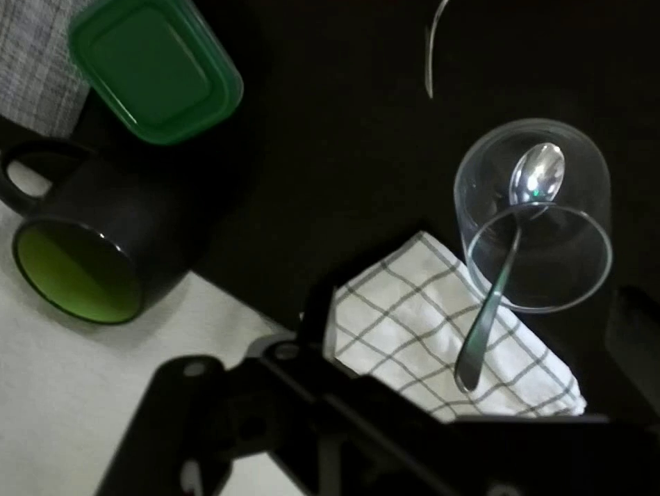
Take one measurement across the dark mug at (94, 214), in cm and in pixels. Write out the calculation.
True span: about 10.8 cm
Opposite edges: (69, 313), (109, 157)
Span in the image = sqrt((109 - 69)^2 + (313 - 157)^2) = 161 px
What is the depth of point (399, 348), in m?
0.444
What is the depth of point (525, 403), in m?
0.436
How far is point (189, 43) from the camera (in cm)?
29.6
